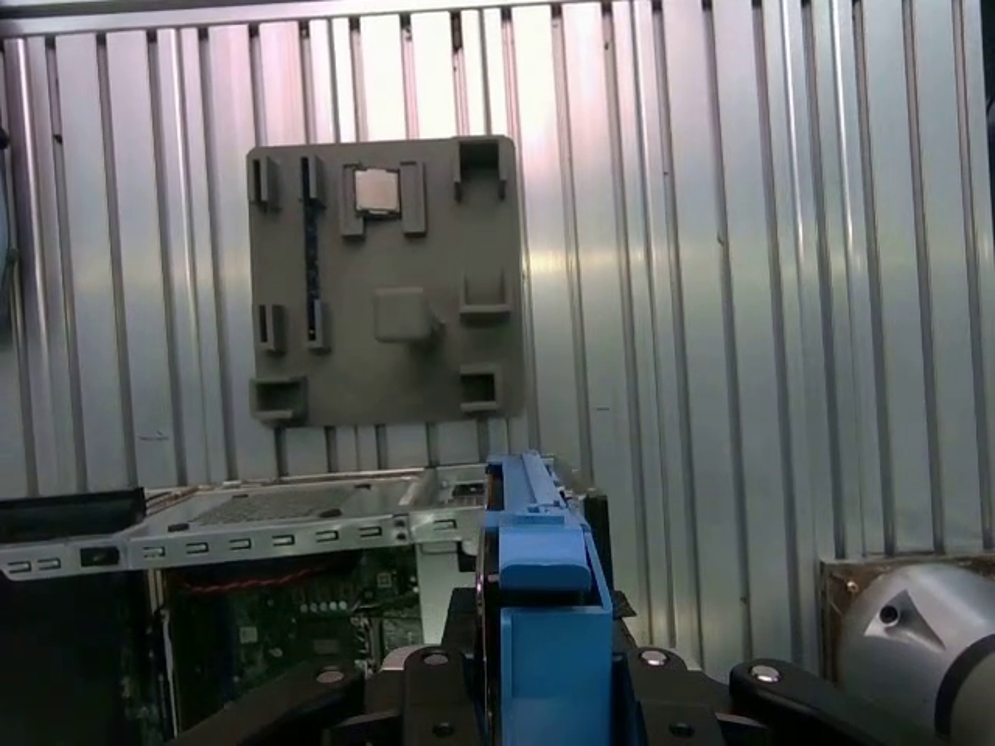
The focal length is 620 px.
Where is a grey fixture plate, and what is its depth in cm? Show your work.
Location: (389, 241)
Edge pixels: (381, 143), (388, 421)
Size in pixels = √((388 − 381)² + (421 − 143)²) = 278 px
True size ≈ 21.5 cm
Distance from the camera = focal length × true size ÷ size in pixels = 620 × 21.5 ÷ 278 = 47.9 cm
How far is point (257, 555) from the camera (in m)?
0.31
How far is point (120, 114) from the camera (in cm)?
48.2
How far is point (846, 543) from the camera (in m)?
0.49
